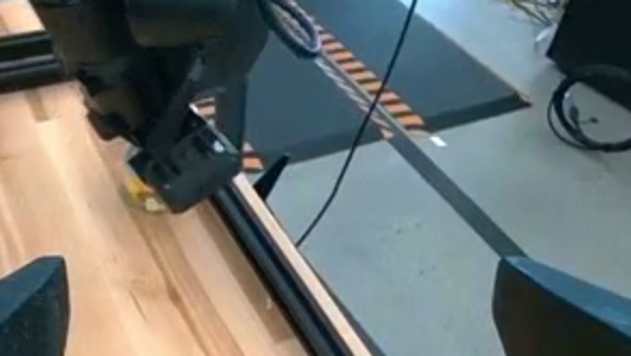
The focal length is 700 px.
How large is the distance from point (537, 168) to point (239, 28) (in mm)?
1898

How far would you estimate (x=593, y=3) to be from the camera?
7.785 ft

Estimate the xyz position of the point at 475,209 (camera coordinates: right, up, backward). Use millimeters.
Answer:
(420, -82, -1949)

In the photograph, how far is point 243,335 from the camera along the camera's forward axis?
49.4cm

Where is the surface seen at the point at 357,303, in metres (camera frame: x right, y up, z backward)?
(0.089, -0.284, -1.622)

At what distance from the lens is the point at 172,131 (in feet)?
1.469

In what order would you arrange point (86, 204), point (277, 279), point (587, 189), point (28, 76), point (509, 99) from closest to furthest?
point (277, 279), point (86, 204), point (28, 76), point (587, 189), point (509, 99)

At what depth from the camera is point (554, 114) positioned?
225.7cm

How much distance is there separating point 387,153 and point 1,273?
163.8cm

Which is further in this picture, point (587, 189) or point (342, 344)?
point (587, 189)

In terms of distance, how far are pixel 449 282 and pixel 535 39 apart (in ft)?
4.538

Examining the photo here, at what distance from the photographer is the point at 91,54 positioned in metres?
0.388

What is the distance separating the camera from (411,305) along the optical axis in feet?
5.406

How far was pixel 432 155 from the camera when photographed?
2.093 metres

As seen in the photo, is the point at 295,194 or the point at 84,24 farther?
the point at 295,194

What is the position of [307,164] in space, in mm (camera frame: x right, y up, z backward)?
(-27, 40, -1961)

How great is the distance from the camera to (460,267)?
1.769 metres

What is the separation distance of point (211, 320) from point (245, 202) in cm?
11.0

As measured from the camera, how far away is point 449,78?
96.08 inches

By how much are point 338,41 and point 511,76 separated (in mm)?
609

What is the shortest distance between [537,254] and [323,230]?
0.548m

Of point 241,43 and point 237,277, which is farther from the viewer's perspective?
point 237,277

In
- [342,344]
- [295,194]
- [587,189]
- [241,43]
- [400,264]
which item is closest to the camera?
[241,43]
